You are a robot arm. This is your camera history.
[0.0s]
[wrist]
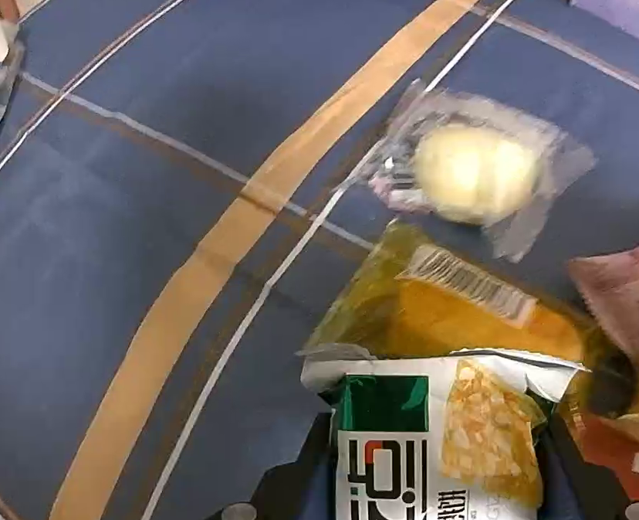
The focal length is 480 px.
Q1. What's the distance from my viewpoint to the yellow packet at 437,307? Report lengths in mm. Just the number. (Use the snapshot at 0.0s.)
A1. 167

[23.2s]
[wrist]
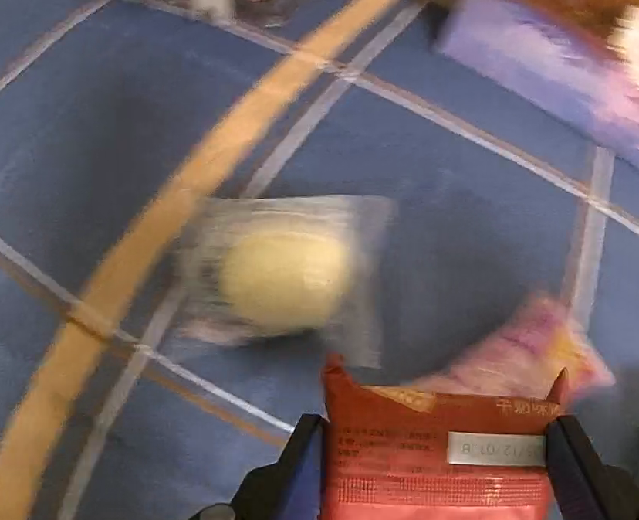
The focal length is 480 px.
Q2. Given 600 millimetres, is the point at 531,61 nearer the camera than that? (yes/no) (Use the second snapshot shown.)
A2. Yes.

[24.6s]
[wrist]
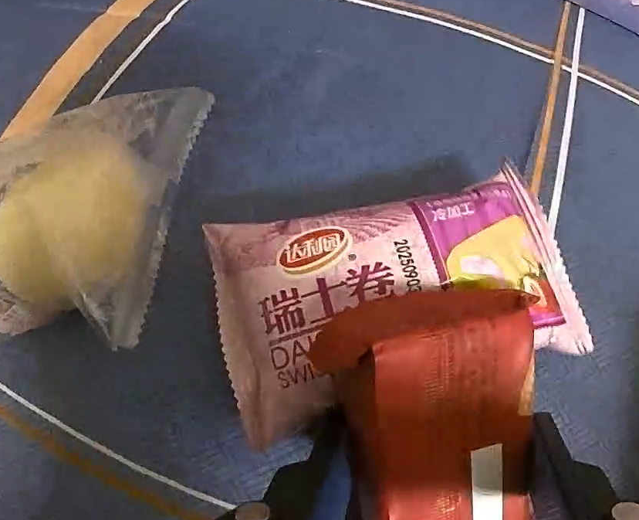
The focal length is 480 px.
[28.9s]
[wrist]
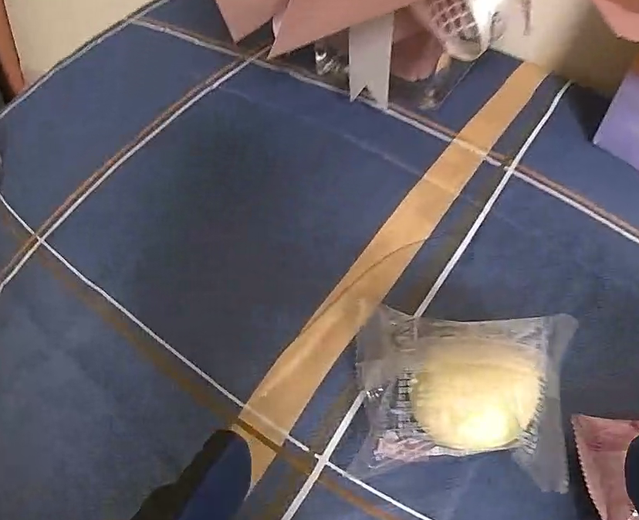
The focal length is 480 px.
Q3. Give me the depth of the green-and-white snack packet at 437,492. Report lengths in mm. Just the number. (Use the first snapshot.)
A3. 89

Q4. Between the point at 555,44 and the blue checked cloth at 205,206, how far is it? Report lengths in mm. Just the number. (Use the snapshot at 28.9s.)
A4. 328

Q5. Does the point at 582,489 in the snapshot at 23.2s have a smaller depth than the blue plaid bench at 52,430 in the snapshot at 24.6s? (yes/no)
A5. Yes.

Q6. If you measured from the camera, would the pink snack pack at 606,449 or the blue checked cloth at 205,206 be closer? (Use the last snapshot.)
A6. pink snack pack

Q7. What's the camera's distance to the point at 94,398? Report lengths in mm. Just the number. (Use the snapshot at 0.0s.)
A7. 200

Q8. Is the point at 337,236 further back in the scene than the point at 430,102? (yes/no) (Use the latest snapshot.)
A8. No.

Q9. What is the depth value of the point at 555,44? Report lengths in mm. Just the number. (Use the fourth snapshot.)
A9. 360

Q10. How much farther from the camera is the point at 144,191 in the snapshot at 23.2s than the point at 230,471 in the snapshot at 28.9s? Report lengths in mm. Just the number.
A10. 156

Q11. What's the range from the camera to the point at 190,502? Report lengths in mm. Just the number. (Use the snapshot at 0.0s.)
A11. 176

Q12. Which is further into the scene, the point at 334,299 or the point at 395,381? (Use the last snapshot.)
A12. point at 334,299

